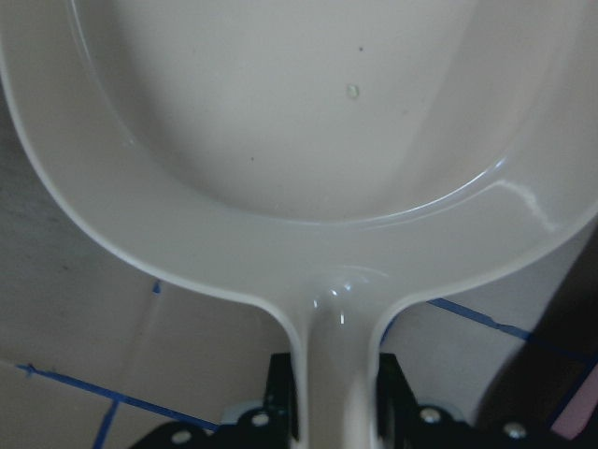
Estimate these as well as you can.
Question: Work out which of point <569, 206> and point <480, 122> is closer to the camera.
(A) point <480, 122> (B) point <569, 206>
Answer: (B) point <569, 206>

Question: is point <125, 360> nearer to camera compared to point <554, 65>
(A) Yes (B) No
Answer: (B) No

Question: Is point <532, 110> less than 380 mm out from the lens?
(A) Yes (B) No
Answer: (A) Yes

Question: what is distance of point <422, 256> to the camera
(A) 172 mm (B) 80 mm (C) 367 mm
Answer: (A) 172 mm

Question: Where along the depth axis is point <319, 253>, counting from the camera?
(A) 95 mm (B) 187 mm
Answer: (B) 187 mm

